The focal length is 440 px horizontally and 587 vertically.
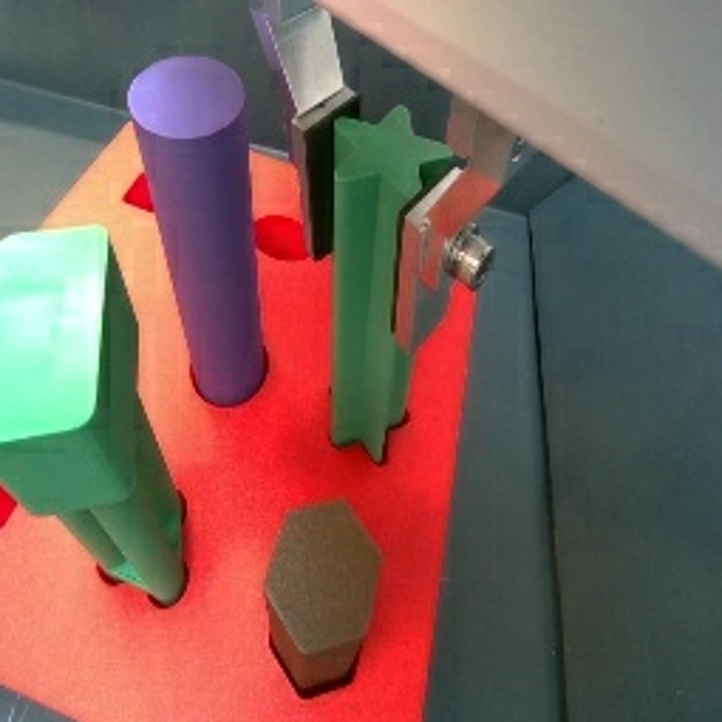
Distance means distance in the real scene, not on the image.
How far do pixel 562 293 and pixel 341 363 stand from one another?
0.20 metres

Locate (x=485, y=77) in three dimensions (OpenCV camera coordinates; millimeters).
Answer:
(20, -35, 72)

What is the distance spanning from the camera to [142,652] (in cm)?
14.7

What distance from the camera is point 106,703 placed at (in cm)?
13.9

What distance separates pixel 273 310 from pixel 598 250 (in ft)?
0.69

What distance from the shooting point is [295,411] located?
0.20 meters

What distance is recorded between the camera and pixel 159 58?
33.2 centimetres

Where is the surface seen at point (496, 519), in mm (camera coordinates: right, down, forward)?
(73, 64, 238)

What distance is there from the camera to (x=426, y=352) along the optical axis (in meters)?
0.22

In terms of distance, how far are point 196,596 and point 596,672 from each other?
170 mm

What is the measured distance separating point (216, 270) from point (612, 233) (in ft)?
0.84

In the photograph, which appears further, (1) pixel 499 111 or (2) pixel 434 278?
(2) pixel 434 278

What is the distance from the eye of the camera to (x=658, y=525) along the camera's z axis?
20.1cm

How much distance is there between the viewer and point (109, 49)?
334mm

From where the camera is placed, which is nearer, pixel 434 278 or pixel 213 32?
pixel 434 278

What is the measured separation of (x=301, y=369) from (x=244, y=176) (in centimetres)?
8.3

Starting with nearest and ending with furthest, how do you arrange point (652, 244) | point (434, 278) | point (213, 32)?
point (434, 278) < point (652, 244) < point (213, 32)

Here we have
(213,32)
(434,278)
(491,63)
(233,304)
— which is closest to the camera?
(491,63)

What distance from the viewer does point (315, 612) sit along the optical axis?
0.12 m

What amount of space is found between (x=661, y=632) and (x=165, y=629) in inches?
7.69

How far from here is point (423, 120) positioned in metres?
0.33

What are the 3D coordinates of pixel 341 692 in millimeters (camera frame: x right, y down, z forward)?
(-7, 85, 150)

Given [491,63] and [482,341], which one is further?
[482,341]
